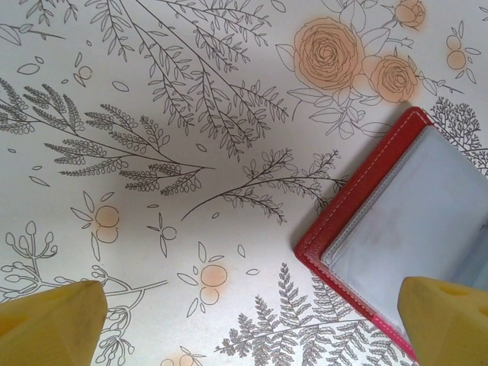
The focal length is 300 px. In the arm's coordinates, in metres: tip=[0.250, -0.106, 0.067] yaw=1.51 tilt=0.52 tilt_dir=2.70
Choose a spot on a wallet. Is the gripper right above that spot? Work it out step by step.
Wallet: at (409, 216)
Where the gripper would land: (228, 256)
Error right in the picture ≈ 0.094 m
Error up in the picture ≈ 0.018 m
Picture right, in the arm's axes = (cos(yaw), sin(yaw)) = (cos(1.51), sin(1.51)) = (0.061, 0.998)
Picture up, in the arm's axes = (-sin(yaw), cos(yaw)) = (-0.998, 0.061)
Move = error right × picture right + error up × picture up = 0.094 × (0.061, 0.998) + 0.018 × (-0.998, 0.061) = (-0.012, 0.095) m
New position = tip + move = (0.250, -0.106) + (-0.012, 0.095) = (0.238, -0.011) m
Length of the move = √((-0.012)² + 0.095²) = 0.096 m
Lined up (within 0.02 m)? 0.096 ≥ 0.02, so no
